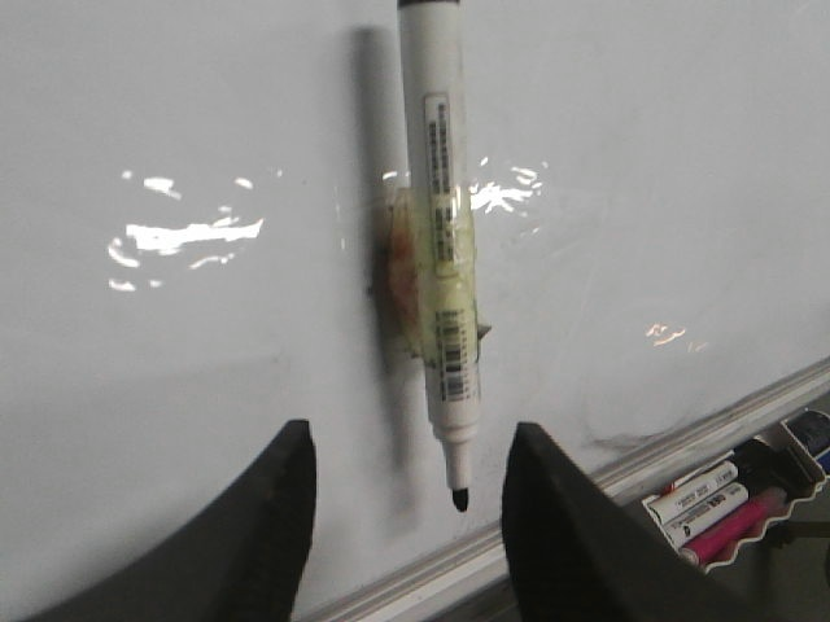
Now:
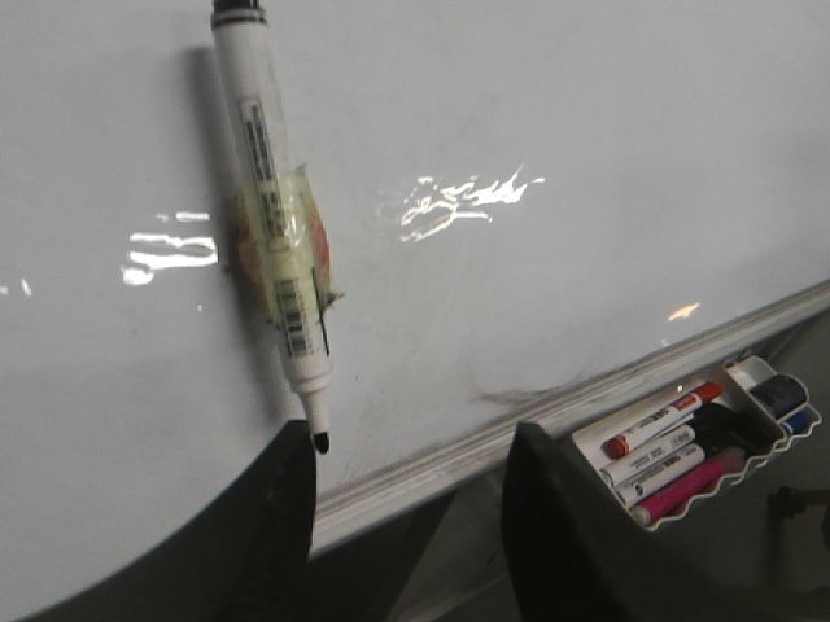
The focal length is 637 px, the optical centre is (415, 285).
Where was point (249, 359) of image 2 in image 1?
[378, 394]
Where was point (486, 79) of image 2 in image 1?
[632, 90]
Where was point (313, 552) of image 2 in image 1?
[428, 617]
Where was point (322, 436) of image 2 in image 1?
[463, 492]
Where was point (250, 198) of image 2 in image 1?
[419, 213]
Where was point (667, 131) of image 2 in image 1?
[783, 161]
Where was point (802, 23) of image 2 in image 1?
out of view
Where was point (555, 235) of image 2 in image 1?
[677, 266]
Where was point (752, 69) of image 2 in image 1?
out of view
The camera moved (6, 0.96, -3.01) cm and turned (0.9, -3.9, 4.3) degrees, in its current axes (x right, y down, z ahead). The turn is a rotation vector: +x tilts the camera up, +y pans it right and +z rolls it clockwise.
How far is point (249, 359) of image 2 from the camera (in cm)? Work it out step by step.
Same point in image 1: (378, 394)
Lens distortion: small
Corrected for the turn = (378, 394) rotated by (-0.9, 3.9, -4.3) degrees = (430, 405)
Parallax in x = 430 - 249 = 181 px
Pixels from centre = 430 - 415 = 15 px
Depth = (focal length × move right - pixels from centre × move ahead) / parallax = (637 × 6 - 15 × (-3.01)) / 181 = (3822 - (-45.15)) / 181 = 3867.15 / 181 = 21.4 cm
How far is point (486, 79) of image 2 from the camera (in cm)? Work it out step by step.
Same point in image 1: (632, 90)
Lens distortion: small
Corrected for the turn = (632, 90) rotated by (-0.9, 3.9, -4.3) degrees = (665, 78)
Parallax in x = 665 - 486 = 179 px
Pixels from centre = 665 - 415 = 250 px
Depth = (focal length × move right - pixels from centre × move ahead) / parallax = (637 × 6 - 250 × (-3.01)) / 179 = (3822 - (-752.5)) / 179 = 4574.5 / 179 = 25.6 cm
